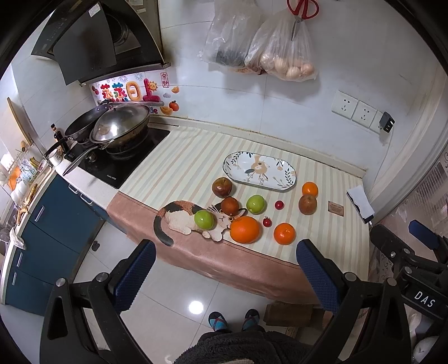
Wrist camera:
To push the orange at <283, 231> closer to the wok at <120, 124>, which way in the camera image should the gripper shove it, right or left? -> left
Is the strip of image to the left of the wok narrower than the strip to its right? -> yes
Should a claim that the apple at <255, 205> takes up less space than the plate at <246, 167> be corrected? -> no
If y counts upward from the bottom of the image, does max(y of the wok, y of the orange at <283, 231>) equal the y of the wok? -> yes
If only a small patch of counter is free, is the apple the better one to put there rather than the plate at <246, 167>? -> yes
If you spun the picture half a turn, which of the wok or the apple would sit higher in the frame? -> the apple
